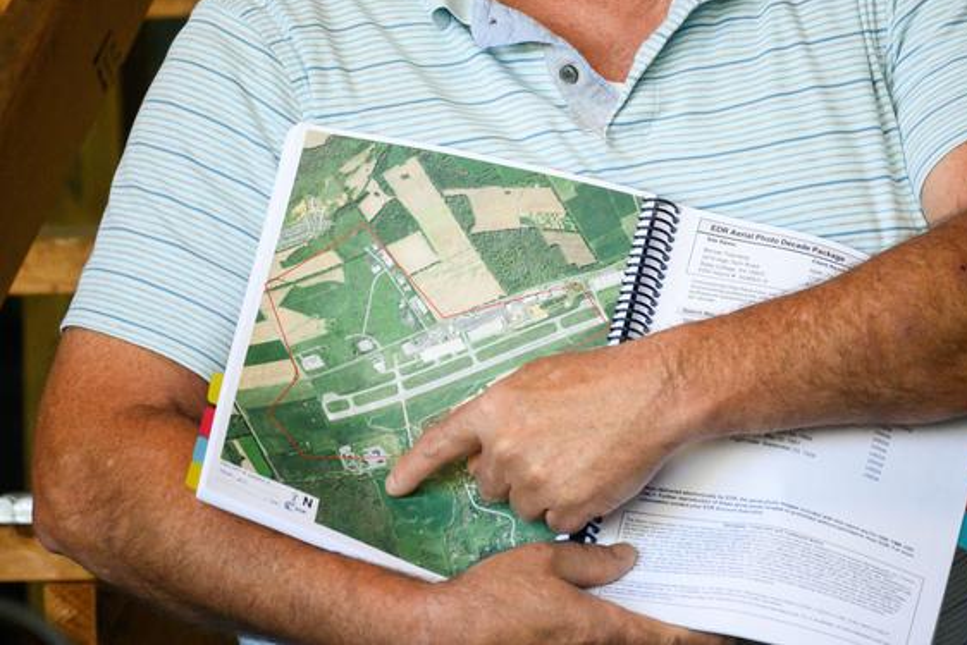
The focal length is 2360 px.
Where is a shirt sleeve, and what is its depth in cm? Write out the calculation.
Location: (193, 186)
Endpoints: (145, 344), (252, 0)
Apparent span = √((252 − 145)² + (344 − 0)²) = 360 px
Physical span ≈ 24.2 cm
Depth = focal length × physical span ÷ apparent span = 2360 × 24.2 ÷ 360 = 158.6 cm
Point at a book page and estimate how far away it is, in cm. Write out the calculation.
Location: (401, 336)
Endpoints: (277, 528), (511, 164)
Apparent span = √((511 − 277)² + (528 − 164)²) = 433 px
Physical span ≈ 27.3 cm
Depth = focal length × physical span ÷ apparent span = 2360 × 27.3 ÷ 433 = 148.8 cm
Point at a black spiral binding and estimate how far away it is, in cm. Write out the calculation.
Location: (640, 294)
Endpoints: (582, 542), (661, 202)
Apparent span = √((661 − 582)² + (542 − 202)²) = 349 px
Physical span ≈ 22.1 cm
Depth = focal length × physical span ÷ apparent span = 2360 × 22.1 ÷ 349 = 149.4 cm
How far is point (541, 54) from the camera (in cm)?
162.9
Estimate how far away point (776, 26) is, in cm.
165.5
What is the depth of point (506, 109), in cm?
161.5
